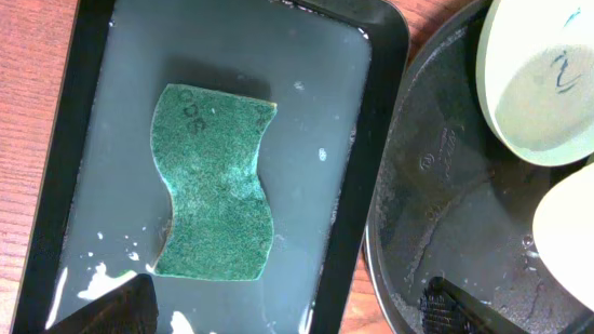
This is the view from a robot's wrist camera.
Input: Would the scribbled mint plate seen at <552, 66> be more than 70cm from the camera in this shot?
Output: No.
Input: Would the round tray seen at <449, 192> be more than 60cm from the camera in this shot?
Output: No.
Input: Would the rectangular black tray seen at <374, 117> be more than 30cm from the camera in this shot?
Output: No.
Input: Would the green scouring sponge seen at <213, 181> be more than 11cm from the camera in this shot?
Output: Yes.
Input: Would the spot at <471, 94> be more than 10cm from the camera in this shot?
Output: Yes.
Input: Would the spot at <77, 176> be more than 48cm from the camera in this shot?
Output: No.
